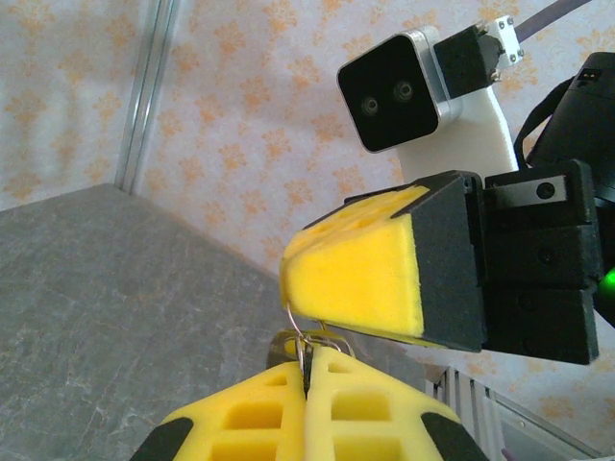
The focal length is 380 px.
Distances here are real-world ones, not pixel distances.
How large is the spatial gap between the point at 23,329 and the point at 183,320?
0.182 meters

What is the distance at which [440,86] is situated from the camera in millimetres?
150

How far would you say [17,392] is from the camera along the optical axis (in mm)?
367

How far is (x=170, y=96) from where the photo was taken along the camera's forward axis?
0.699 metres

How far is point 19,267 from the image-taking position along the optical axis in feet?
1.614

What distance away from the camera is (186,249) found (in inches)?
26.46

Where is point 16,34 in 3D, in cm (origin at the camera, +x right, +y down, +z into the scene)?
(-35.9, -24.7, 47.0)

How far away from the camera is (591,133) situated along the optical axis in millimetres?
173

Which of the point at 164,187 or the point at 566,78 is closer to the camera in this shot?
the point at 566,78

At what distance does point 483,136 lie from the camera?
15.9 centimetres

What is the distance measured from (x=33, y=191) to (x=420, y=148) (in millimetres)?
649

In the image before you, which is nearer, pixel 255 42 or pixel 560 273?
pixel 560 273

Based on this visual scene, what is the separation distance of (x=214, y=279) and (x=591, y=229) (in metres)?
0.566

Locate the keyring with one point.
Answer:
[309, 336]

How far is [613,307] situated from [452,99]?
0.146m

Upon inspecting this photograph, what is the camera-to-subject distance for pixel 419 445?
56mm

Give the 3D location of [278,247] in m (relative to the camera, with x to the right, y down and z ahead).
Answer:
(-0.047, 0.031, 0.729)

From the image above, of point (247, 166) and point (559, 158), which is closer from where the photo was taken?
point (559, 158)
